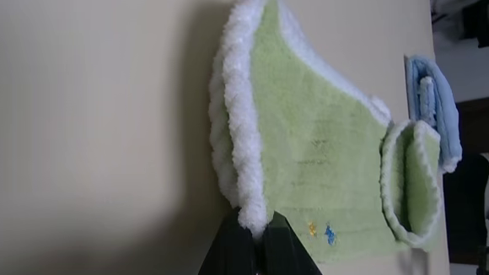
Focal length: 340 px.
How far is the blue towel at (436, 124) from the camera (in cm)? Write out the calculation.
Actual size ~ 17.6 cm
Edge pixels: (416, 56), (451, 171)
Size in pixels = sqrt((451 - 416)**2 + (171 - 56)**2) = 120 px
Distance from the camera = focal length * actual size / size in pixels = 340 * 17.6 / 120 = 49.9 cm
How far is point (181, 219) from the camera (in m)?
0.126
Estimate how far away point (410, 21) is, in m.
0.540
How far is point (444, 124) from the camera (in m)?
0.464
